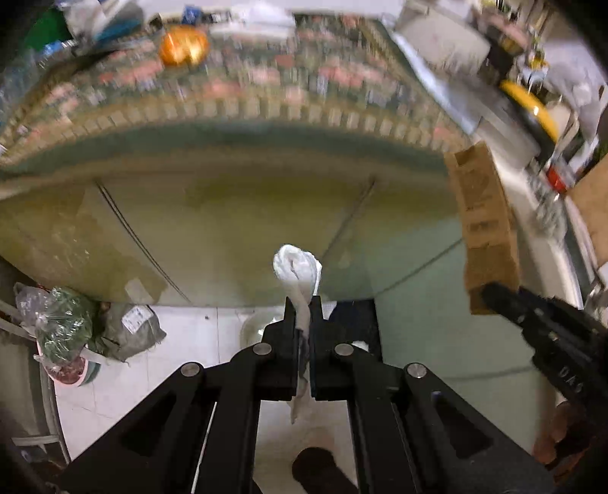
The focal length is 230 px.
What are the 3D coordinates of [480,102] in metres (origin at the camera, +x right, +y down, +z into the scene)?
(0.276, -0.222, 0.232)

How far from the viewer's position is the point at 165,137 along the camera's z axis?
5.59 inches

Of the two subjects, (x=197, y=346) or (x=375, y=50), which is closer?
(x=375, y=50)

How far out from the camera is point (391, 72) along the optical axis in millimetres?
318

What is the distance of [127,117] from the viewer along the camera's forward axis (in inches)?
5.19

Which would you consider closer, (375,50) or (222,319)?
(375,50)

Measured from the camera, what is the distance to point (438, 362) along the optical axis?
0.489m

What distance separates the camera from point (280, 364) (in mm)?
72

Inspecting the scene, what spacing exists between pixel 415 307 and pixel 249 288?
0.476 metres

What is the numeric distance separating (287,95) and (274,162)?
0.066 metres

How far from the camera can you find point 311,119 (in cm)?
16.7

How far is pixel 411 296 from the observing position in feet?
2.088

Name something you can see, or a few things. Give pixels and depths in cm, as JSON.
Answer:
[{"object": "crumpled white plastic bag", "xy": [296, 268], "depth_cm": 12.3}, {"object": "white tiled floor", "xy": [166, 352], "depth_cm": 66.0}]

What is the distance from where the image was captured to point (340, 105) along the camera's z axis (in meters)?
0.190

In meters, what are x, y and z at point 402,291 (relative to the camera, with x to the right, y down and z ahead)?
(0.310, 0.147, 0.682)

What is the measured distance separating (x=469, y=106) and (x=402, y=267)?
43.3 centimetres

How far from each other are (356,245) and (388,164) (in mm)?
230

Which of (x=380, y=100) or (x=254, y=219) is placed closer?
(x=380, y=100)
